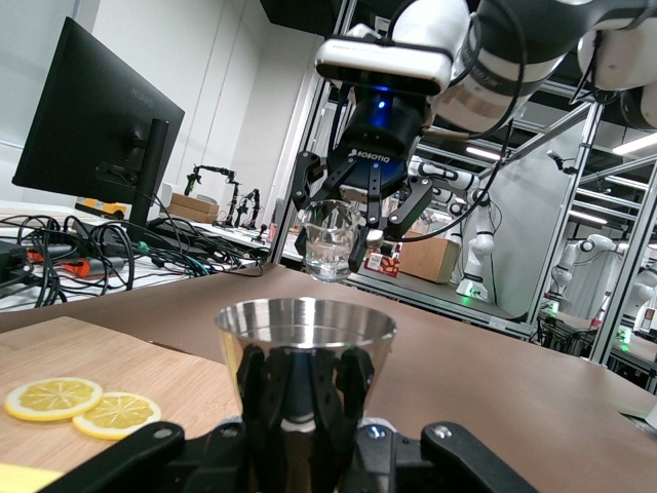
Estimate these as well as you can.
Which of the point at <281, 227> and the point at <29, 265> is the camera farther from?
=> the point at <281, 227>
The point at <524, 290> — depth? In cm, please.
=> The depth is 220 centimeters.
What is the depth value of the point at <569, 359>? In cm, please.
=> Maybe 123 centimeters.
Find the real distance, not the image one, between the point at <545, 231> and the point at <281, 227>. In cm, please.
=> I get 153 centimeters.
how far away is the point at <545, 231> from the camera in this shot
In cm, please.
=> I'd say 216 centimeters.
